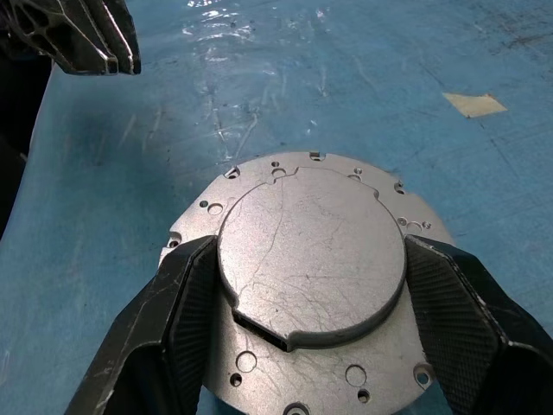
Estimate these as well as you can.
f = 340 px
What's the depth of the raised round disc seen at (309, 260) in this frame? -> 0.094 metres.
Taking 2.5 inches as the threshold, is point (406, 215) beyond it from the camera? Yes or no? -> Yes.
